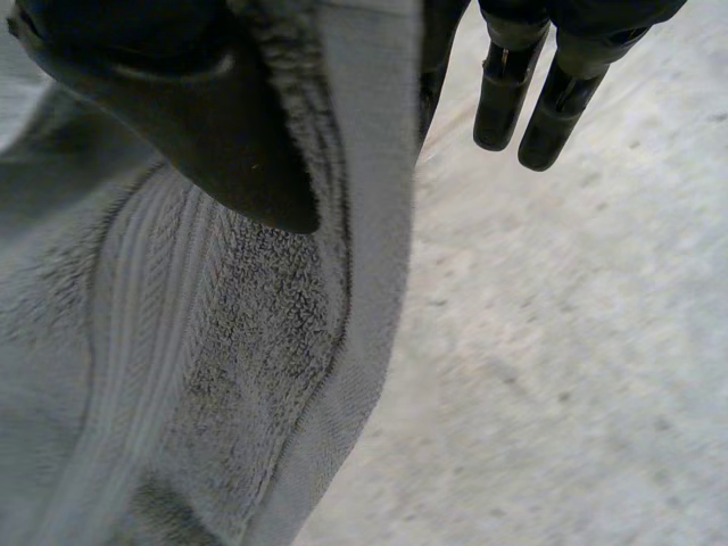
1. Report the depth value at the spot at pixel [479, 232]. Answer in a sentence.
From where the picture was taken, the spot at pixel [479, 232] is about 22.7 inches away.
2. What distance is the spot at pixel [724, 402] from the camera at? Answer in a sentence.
The distance from the camera to the spot at pixel [724, 402] is 19.8 inches.
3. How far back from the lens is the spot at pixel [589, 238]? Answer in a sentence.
Relative to the camera, the spot at pixel [589, 238] sits at a depth of 22.2 inches.
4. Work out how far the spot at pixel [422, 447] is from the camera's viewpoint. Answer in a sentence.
The image puts the spot at pixel [422, 447] at a depth of 20.5 inches.
